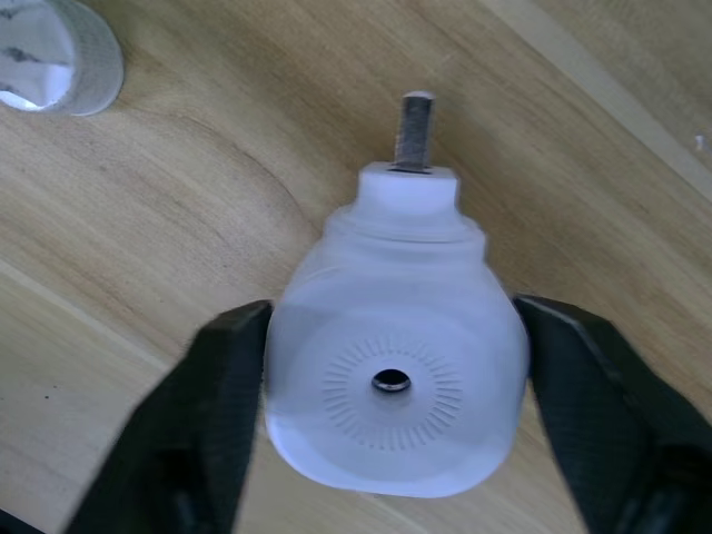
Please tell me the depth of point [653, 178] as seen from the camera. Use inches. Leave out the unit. 4.2
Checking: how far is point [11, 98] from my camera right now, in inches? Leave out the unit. 3.4
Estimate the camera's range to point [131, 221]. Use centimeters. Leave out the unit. 11.9
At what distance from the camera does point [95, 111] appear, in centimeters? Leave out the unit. 10.4
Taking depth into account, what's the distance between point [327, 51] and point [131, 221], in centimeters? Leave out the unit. 6.9
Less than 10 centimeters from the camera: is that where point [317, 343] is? Yes.
